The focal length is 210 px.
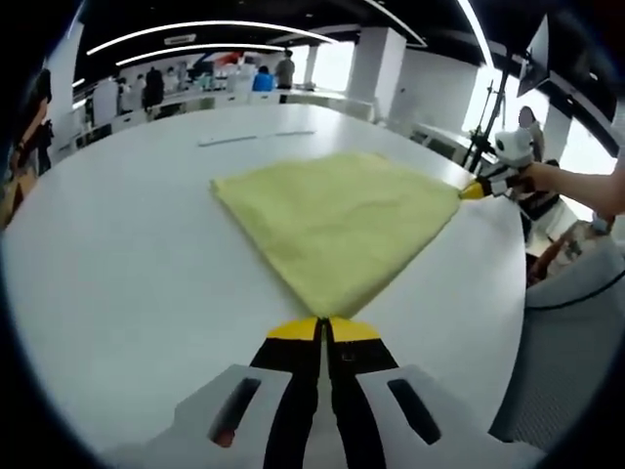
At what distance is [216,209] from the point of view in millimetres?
198

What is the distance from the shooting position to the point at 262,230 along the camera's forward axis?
18.3 centimetres

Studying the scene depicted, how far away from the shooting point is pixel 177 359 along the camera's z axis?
8.4 cm

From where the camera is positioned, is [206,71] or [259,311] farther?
[206,71]

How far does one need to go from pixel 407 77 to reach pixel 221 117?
4971 millimetres

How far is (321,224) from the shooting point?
0.20 m

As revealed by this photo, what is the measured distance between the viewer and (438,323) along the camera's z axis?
0.437 ft

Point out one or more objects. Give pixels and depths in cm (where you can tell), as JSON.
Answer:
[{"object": "white table", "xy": [127, 282]}, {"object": "yellow cloth", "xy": [336, 223], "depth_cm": 20.5}]

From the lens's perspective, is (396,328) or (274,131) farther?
(274,131)

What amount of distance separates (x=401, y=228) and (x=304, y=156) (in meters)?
0.21

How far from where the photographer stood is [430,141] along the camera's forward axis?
6.064ft

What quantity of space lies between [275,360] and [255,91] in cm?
270.7

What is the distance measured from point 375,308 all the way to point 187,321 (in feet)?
0.43

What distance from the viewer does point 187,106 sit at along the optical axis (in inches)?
116.38

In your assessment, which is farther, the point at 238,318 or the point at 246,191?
the point at 246,191

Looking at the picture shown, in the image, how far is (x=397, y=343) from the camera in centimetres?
11.9

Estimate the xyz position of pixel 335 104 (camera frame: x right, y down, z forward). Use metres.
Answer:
(0.204, -1.850, 2.645)

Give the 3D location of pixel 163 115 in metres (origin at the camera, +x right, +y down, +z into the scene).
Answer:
(-2.997, -2.166, 2.614)
